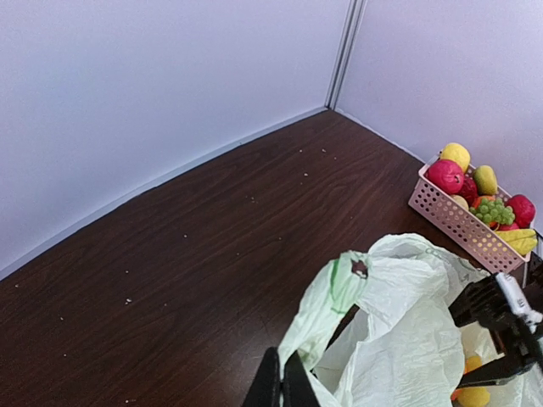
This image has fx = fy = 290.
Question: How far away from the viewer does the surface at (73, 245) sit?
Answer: 0.389 meters

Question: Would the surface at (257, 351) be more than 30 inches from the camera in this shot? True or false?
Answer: false

